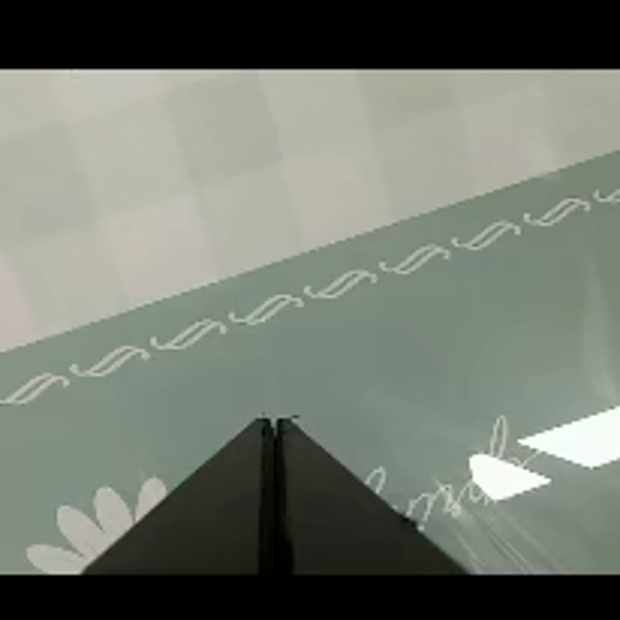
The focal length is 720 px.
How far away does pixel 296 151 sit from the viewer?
305mm

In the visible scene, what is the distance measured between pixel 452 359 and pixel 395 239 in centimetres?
6.5

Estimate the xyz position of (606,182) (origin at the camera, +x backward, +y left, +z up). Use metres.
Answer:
(-0.341, -0.137, 0.059)

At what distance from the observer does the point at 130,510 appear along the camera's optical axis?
32.0 cm

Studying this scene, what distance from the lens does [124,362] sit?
1.003ft

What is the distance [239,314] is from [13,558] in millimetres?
148

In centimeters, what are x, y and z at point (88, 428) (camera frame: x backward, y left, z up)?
(-30.8, 9.6, -5.1)

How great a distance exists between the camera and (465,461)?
0.35 meters

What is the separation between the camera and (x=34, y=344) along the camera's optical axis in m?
0.30

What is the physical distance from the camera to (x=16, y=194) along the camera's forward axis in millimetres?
281

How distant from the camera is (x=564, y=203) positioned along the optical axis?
33.8cm

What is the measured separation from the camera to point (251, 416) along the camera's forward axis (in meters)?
0.33

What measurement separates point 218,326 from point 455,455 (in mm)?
134

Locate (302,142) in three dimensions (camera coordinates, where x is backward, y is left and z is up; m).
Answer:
(-0.304, 0.003, 0.070)

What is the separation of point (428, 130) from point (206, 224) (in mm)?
104

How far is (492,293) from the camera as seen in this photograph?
1.111ft

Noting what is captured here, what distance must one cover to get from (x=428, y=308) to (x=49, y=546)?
0.20 m

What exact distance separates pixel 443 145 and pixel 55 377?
19.4cm
